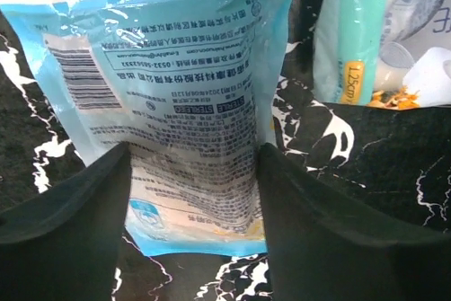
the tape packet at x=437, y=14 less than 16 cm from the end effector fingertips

yep

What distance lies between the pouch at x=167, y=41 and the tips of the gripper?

6.0 cm

